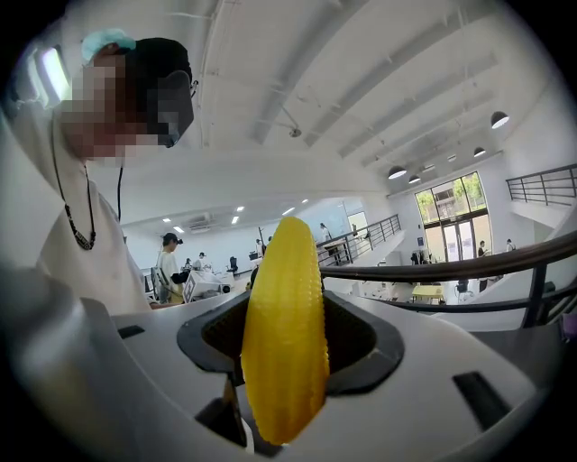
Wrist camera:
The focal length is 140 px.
camera to the point at (308, 303) distance pls
Answer:
0.077 meters
Distance of the cob at (286, 333) from the lens?
Answer:
0.065 meters
How much distance separates the camera from the point at (262, 346)?
Answer:
0.063 meters
How far is the cob at (286, 333) away from the point at (308, 303)?
Answer:
0.022 meters
Find the real distance, not the image one, between the point at (243, 333) and the point at (260, 286).
Answer:
0.034 meters
